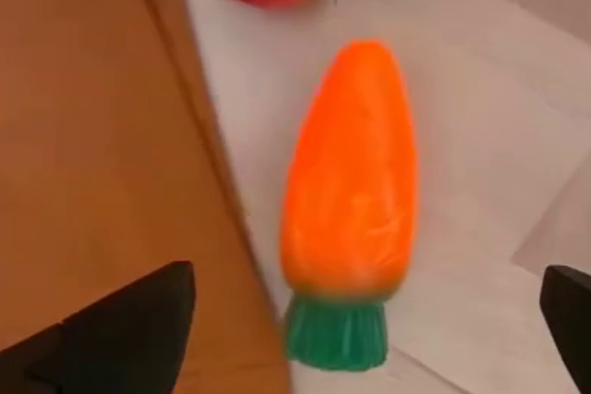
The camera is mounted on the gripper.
Please estimate how far the carrot lies ahead of the gripper tips along its pointing axis. In centimeters, please. Roughly is fine. Just the number.
=> 2
In the image from the wrist camera, what shift lines the gripper up on the carrot? In centimeters, please. Roughly is fine. Just the number. Positive means right and down.
=> (0, -1)
